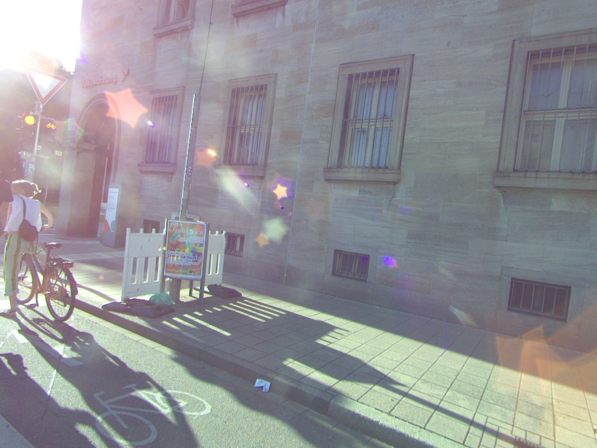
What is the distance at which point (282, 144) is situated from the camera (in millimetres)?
8744

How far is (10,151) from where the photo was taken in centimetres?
3710

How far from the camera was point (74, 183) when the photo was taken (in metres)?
14.1

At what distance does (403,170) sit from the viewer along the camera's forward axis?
7.04m

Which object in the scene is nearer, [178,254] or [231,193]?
[178,254]

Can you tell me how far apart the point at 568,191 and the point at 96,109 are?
1463cm

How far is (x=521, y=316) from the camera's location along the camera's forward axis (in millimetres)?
5702

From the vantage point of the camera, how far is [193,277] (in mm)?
5871

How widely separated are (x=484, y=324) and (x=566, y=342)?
1.16 m

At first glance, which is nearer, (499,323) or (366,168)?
(499,323)

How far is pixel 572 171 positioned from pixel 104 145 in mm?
15378

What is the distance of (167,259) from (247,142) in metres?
4.47

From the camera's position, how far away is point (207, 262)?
19.4ft

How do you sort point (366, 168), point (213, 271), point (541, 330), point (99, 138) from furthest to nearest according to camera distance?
1. point (99, 138)
2. point (366, 168)
3. point (213, 271)
4. point (541, 330)

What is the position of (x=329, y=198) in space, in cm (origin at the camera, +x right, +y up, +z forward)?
(67, 53, 789)

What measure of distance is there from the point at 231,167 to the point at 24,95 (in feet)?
124

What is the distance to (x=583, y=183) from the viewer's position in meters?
5.34

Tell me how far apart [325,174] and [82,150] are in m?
10.8

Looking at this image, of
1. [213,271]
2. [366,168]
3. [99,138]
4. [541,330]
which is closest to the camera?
[541,330]

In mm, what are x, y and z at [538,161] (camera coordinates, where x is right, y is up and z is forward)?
(4054, 1019, 6040)

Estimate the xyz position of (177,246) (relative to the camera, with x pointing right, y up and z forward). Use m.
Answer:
(-1.89, -0.35, 5.86)

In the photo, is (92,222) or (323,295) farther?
(92,222)

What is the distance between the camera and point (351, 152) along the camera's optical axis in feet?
26.4
